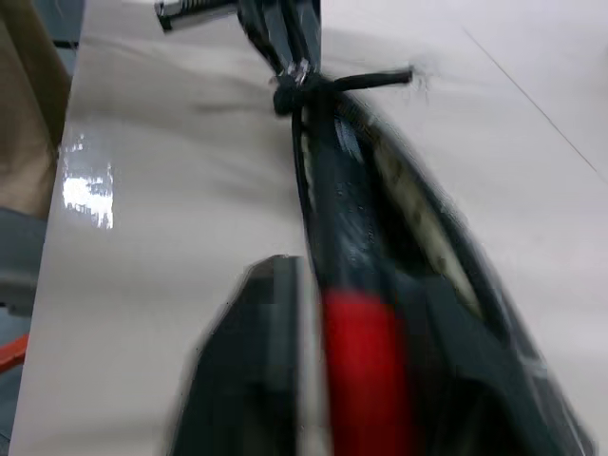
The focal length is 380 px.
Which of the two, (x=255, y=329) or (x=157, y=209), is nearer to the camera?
(x=255, y=329)

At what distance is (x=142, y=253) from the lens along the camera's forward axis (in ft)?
0.633

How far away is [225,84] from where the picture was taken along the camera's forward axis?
284 millimetres

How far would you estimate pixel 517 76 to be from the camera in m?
0.382

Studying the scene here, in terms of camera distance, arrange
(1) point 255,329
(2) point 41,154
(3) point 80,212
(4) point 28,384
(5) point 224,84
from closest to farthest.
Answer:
(1) point 255,329, (4) point 28,384, (3) point 80,212, (5) point 224,84, (2) point 41,154

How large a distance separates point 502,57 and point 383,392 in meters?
0.447

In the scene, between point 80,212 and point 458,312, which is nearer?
point 458,312

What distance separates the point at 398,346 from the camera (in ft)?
0.234

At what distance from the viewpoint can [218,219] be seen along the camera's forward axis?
0.212 meters

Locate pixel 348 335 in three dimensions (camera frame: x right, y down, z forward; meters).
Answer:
(0.010, 0.021, 0.073)

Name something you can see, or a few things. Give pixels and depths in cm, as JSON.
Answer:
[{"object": "red marker", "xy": [367, 370], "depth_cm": 6.8}]

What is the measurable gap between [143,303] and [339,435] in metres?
0.138

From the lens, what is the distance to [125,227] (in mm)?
201

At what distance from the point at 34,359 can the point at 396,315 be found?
0.160 metres

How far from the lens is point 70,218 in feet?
0.653

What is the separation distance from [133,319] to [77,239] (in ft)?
0.186

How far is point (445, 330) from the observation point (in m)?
0.064

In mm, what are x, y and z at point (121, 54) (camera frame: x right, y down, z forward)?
(-138, -134, 288)
